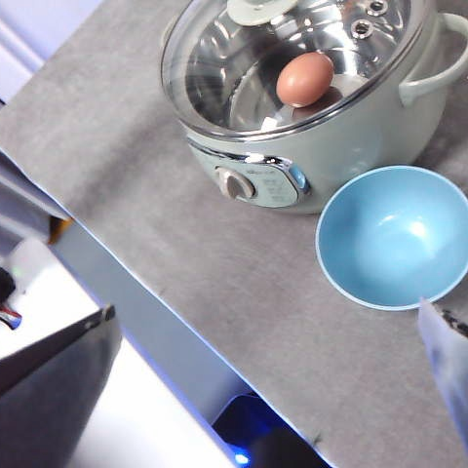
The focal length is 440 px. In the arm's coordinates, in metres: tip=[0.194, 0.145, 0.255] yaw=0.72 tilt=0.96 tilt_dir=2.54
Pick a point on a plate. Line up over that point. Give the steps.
Plate: at (398, 237)
Going straight down, the gripper lands at: (378, 429)
Error right in the picture ≈ 0.038 m
Error up in the picture ≈ 0.152 m
Picture right, in the arm's axes = (cos(yaw), sin(yaw)) = (cos(0.72), sin(0.72)) = (0.752, 0.659)
Picture up, in the arm's axes = (-sin(yaw), cos(yaw)) = (-0.659, 0.752)
Move = error right × picture right + error up × picture up = 0.038 × (0.752, 0.659) + 0.152 × (-0.659, 0.752) = (-0.072, 0.139) m
Target = tip + move = (0.194, 0.145) + (-0.072, 0.139) = (0.122, 0.284) m
Length of the move = √((-0.072)² + 0.139²) = 0.157 m
Already lined up (within 0.02 m)? 0.157 ≥ 0.02, so no
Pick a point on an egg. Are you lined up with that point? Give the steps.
Egg: at (304, 79)
Going straight down, the gripper lands at: (378, 429)
Error right in the picture ≈ -0.021 m
Error up in the picture ≈ 0.284 m
Picture right, in the arm's axes = (cos(yaw), sin(yaw)) = (cos(0.72), sin(0.72)) = (0.752, 0.659)
Picture up, in the arm's axes = (-sin(yaw), cos(yaw)) = (-0.659, 0.752)
Move = error right × picture right + error up × picture up = -0.021 × (0.752, 0.659) + 0.284 × (-0.659, 0.752) = (-0.203, 0.200) m
Target = tip + move = (0.194, 0.145) + (-0.203, 0.200) = (-0.009, 0.345) m
Length of the move = √((-0.203)² + 0.200²) = 0.285 m
Lined up (within 0.02 m)? 0.285 ≥ 0.02, so no
